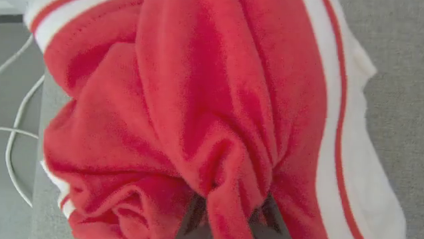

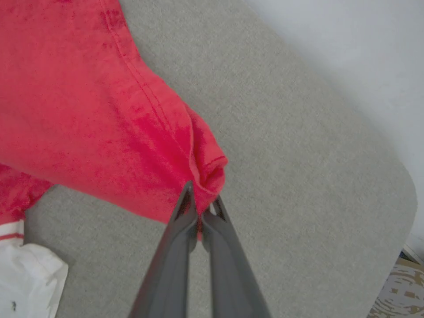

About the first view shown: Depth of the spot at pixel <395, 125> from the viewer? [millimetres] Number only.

202

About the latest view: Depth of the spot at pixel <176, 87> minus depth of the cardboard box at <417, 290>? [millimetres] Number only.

-313

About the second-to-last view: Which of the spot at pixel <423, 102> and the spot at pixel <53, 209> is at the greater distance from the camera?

spot at pixel <53, 209>

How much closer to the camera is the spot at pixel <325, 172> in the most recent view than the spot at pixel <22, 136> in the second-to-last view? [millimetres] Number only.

386

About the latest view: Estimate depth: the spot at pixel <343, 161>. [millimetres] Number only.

287

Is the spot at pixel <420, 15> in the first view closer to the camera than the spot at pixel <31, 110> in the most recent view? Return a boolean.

False

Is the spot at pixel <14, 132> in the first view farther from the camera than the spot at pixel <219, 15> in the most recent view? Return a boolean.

True

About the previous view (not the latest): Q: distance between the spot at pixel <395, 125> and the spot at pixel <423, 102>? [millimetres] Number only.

25

